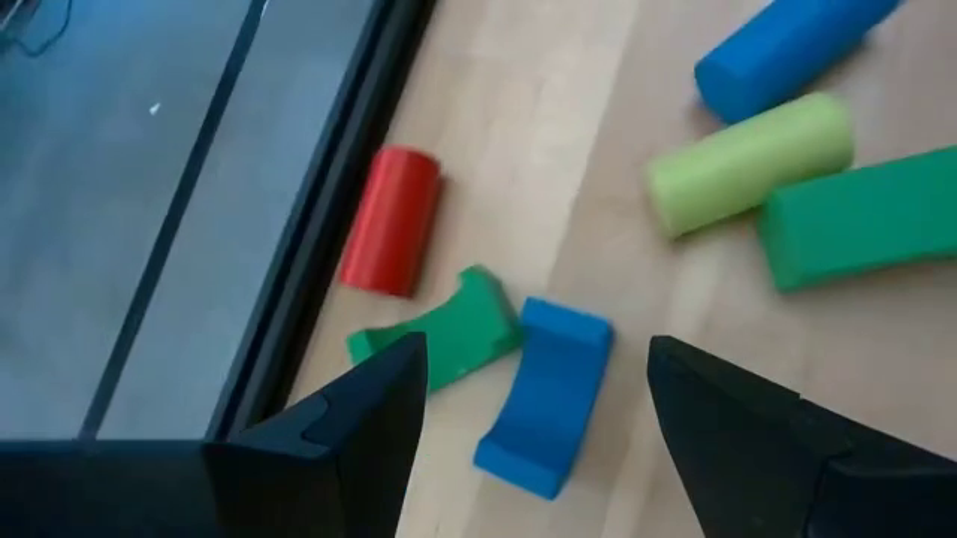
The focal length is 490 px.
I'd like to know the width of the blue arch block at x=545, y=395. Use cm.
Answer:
About 2.9 centimetres
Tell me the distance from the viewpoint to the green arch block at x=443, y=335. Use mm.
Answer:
About 188 millimetres
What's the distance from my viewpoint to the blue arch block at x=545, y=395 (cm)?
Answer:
About 17.1 centimetres
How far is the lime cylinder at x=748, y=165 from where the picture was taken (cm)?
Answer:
About 16.0 centimetres
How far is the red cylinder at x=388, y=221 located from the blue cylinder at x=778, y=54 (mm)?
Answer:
About 150 millimetres
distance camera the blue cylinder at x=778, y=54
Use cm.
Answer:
About 15.8 centimetres
